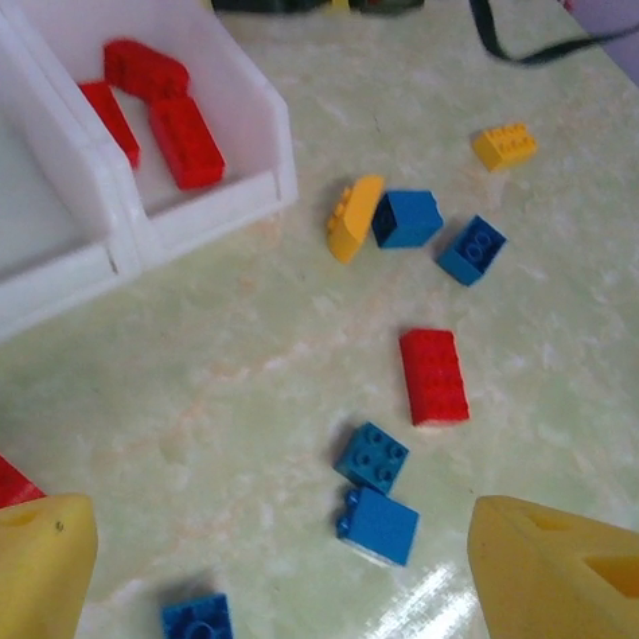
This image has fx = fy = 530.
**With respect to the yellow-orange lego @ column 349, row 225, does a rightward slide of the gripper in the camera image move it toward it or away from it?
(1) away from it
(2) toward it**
(2) toward it

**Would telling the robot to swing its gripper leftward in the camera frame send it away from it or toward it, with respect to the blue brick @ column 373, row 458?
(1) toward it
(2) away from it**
(2) away from it

